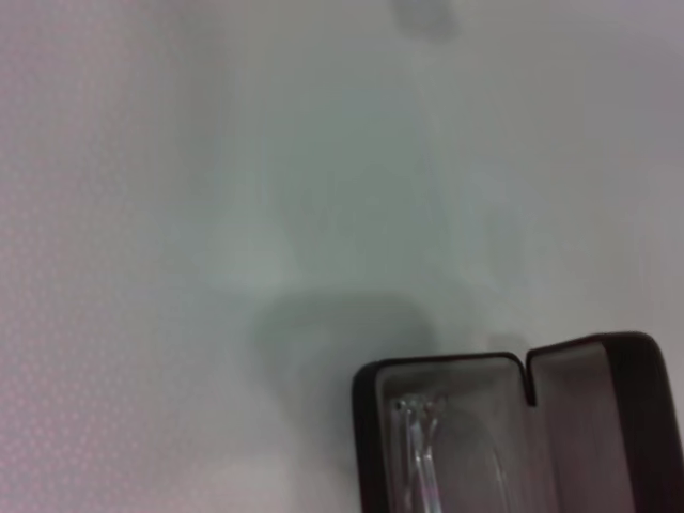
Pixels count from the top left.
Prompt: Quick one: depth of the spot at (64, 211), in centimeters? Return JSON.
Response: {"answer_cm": 18.6}

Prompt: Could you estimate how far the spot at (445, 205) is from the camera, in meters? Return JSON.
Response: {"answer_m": 0.240}

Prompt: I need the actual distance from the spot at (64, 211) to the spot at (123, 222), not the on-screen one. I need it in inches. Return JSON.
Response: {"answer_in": 0.6}

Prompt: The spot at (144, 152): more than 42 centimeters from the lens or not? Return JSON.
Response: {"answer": false}

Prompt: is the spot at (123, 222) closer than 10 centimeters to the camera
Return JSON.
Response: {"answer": false}

